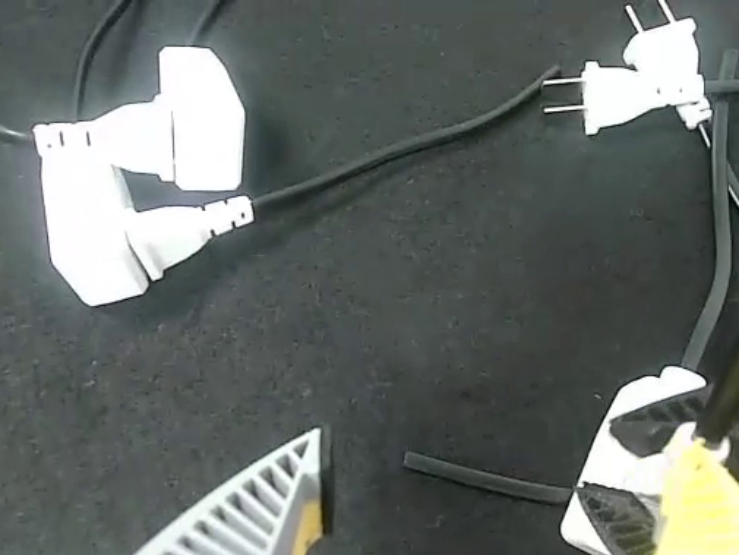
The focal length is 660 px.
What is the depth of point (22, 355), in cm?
21.0
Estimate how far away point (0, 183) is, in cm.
23.5
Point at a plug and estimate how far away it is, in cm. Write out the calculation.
Location: (619, 95)
Edges: (586, 64), (612, 124)
Apparent size = sqrt((612 - 586)^2 + (124 - 64)^2) = 65 px
True size: about 2.4 cm
Distance = focal length * true size / apparent size = 660 * 2.4 / 65 = 24.4 cm
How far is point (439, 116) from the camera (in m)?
0.24
